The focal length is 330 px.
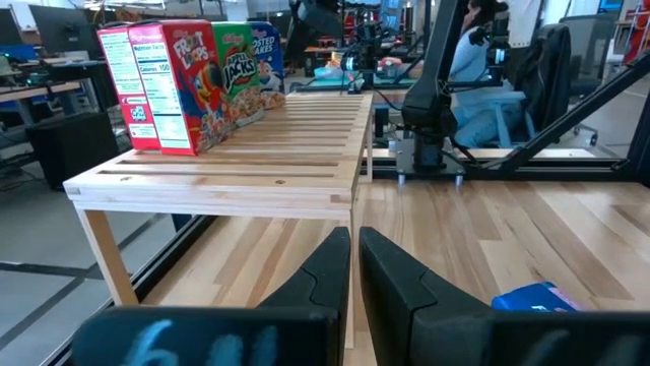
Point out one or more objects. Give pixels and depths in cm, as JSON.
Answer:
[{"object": "shelf", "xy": [224, 167], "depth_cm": 29.6}]

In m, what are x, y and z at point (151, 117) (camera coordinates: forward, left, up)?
(0.324, 0.174, 0.068)

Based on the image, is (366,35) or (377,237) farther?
(366,35)

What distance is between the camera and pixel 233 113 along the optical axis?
1.284ft

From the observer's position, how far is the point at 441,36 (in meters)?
0.569

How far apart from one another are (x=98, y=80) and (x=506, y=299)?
4.407 m

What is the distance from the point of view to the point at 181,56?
0.298 m

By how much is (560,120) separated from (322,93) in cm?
125.4

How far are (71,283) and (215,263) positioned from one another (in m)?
1.849

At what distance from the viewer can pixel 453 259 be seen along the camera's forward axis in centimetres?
42.2

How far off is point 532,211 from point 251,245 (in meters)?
0.437

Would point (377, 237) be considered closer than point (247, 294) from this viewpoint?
Yes

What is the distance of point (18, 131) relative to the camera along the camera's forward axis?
111.28 inches

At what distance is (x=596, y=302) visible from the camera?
343 mm

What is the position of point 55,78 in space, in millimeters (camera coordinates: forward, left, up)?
(3118, 2607, 1024)

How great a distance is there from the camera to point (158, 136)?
33.0cm

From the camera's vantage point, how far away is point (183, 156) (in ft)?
1.085
